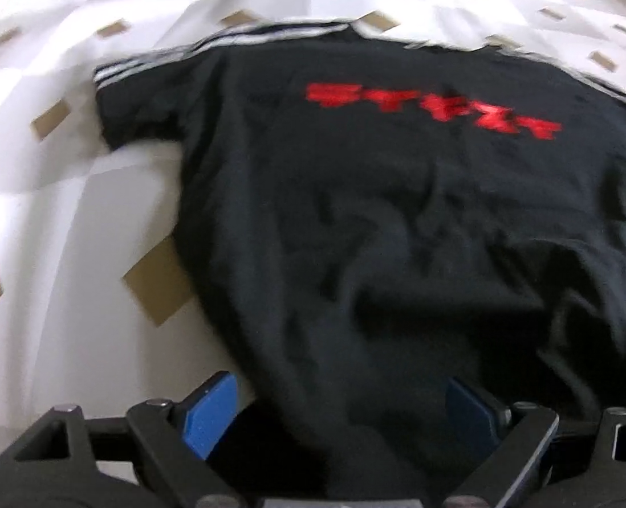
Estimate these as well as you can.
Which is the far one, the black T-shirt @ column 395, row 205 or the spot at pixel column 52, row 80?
It would be the spot at pixel column 52, row 80.
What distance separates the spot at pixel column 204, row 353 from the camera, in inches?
Somewhere near 8.5 in.
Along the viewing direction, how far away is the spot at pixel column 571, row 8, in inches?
Roughly 24.2 in from the viewpoint.
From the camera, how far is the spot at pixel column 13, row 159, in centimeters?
Close to 31.8 cm.
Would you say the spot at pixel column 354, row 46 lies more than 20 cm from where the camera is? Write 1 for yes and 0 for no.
1
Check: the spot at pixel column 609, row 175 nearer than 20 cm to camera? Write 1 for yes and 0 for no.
0
